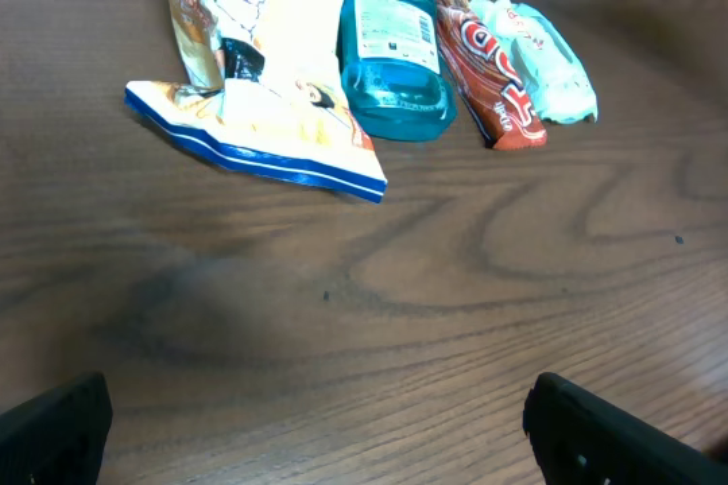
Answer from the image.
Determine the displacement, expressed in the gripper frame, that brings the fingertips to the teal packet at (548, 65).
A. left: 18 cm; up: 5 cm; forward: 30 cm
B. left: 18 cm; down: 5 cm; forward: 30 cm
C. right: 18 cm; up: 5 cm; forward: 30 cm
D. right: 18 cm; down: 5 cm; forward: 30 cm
C

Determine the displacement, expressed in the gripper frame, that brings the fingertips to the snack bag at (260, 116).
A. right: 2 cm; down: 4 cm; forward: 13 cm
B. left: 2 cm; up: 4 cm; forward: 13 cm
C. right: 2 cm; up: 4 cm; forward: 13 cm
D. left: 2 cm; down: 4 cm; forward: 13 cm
B

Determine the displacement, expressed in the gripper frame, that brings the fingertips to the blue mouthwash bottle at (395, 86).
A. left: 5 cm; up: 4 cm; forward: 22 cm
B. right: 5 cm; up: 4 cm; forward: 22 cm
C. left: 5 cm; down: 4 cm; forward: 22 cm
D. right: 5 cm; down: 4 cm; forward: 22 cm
B

